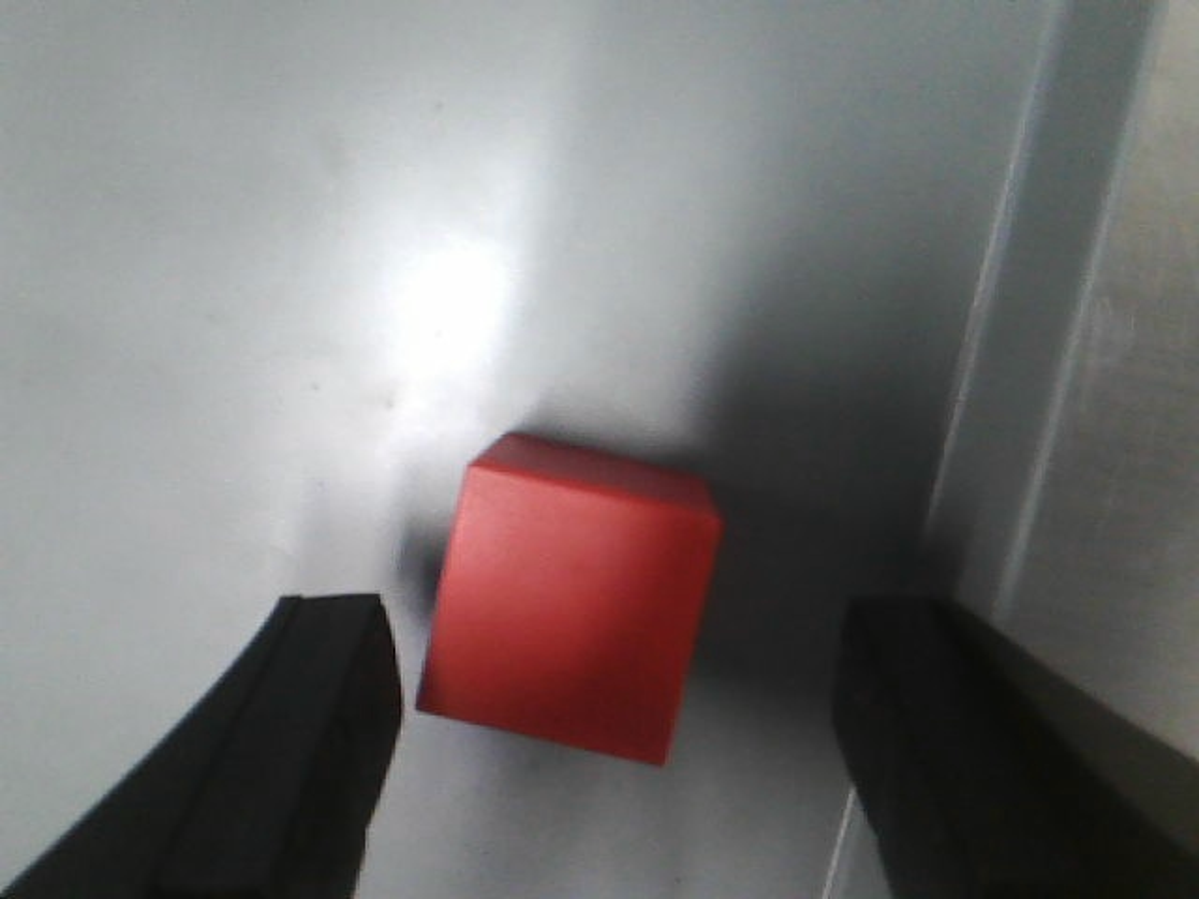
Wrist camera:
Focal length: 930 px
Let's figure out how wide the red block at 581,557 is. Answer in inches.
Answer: Approximately 1.4 inches.
